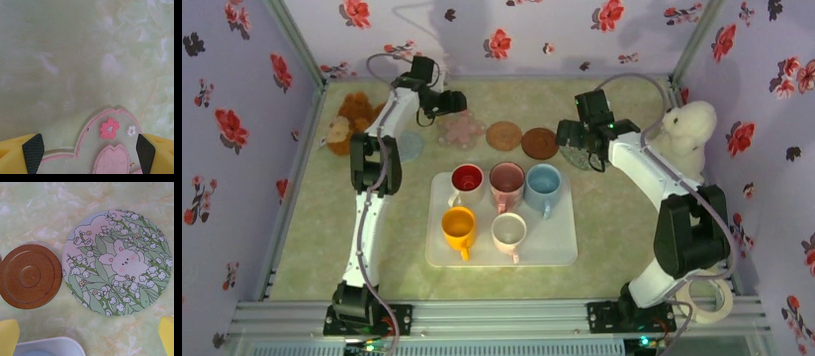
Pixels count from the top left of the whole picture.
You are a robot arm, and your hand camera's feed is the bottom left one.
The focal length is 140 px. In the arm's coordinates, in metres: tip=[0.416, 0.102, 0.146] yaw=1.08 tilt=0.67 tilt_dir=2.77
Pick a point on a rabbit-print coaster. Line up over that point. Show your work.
Rabbit-print coaster: at (117, 262)
Spot straight below the gripper: (96, 312)
Offset right in the picture ≈ 0.037 m
Offset up in the picture ≈ 0.078 m
Picture right, in the arm's axes = (cos(yaw), sin(yaw)) = (cos(1.08), sin(1.08)) = (0.471, 0.882)
Picture up, in the arm's axes = (-sin(yaw), cos(yaw)) = (-0.882, 0.471)
Move = offset right × picture right + offset up × picture up = 0.037 × (0.471, 0.882) + 0.078 × (-0.882, 0.471) = (-0.051, 0.069) m
Target = tip + move = (0.416, 0.102) + (-0.051, 0.069) = (0.365, 0.171) m
Length of the move = √((-0.051)² + 0.069²) = 0.086 m
Lined up before moving (within 0.02 m)? 0.086 ≥ 0.02, so no
